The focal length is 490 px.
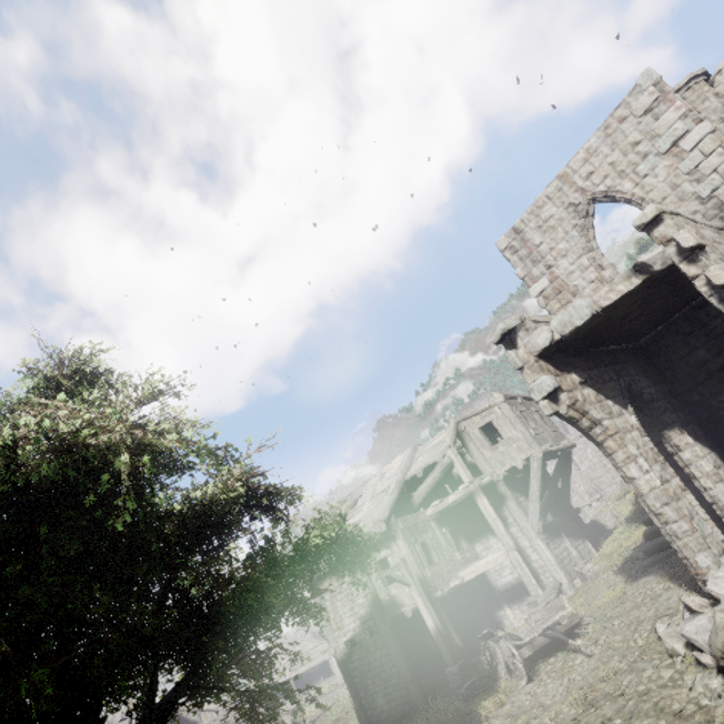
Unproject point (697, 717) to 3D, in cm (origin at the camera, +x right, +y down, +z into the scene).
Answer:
(451, 479, 621)

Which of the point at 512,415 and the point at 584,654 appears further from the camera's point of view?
the point at 512,415

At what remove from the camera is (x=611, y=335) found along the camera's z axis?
12.2 meters

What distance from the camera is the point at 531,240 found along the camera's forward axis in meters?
16.7

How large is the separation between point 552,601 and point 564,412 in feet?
19.7

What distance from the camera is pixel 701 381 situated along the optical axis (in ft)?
43.5

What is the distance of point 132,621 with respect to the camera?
20.8 ft

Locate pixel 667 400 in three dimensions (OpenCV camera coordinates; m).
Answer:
(7.98, 1.08, 12.92)

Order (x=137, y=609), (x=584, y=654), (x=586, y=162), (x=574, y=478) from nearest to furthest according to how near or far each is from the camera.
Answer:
(x=137, y=609) < (x=584, y=654) < (x=586, y=162) < (x=574, y=478)

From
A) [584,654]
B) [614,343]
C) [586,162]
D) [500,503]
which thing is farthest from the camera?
[500,503]

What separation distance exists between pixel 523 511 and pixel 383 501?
6.02 meters

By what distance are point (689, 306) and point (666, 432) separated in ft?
12.1

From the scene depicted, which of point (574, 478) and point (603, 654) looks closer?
point (603, 654)

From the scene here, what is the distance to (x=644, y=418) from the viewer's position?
12357mm

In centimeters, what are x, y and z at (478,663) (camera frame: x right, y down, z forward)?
(430, 1114, 1708)

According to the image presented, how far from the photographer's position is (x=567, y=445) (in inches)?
890

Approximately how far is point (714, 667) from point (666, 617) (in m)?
3.44

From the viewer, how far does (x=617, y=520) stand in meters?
28.9

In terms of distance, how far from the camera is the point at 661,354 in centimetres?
1396

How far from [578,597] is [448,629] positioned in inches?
193

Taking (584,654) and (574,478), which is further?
(574,478)

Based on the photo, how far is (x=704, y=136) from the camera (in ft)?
42.9

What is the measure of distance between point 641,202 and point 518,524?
12.4 metres
